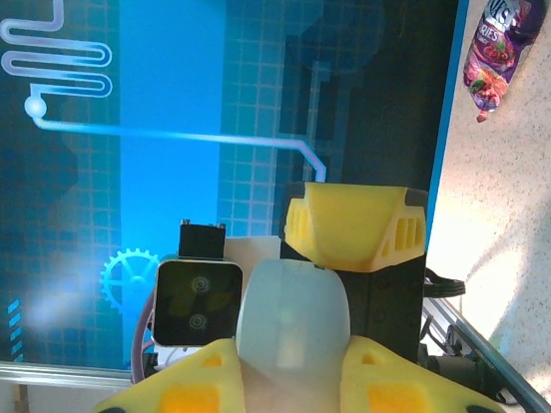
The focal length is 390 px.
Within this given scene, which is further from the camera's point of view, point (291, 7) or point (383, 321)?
point (291, 7)

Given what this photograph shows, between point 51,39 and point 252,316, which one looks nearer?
point 252,316

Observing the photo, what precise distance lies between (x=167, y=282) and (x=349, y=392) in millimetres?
132

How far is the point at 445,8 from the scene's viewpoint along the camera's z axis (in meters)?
0.700

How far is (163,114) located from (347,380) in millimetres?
740

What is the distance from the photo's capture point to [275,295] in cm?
8.8

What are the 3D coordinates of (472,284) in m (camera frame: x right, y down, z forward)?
(0.278, 0.111, 0.537)

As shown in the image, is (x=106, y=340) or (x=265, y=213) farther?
(x=106, y=340)

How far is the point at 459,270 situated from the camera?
0.578m

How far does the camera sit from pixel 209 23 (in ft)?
2.342

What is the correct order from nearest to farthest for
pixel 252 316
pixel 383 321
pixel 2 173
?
pixel 252 316 < pixel 383 321 < pixel 2 173

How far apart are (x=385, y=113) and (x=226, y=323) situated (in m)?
0.639

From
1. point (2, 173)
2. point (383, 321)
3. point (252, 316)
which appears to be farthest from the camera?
point (2, 173)

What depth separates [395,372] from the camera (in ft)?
0.235

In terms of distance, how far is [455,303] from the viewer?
58.5cm

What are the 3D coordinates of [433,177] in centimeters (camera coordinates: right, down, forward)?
(30.4, -5.6, 74.1)

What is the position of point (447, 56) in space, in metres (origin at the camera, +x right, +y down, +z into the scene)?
(0.318, -0.277, 0.715)

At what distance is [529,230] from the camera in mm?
425

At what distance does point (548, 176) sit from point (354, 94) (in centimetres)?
39.8

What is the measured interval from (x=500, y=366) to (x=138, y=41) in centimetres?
76.3

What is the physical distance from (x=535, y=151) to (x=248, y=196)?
0.487 meters

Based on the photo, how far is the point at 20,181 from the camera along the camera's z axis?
0.775 meters

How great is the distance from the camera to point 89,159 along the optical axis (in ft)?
2.505
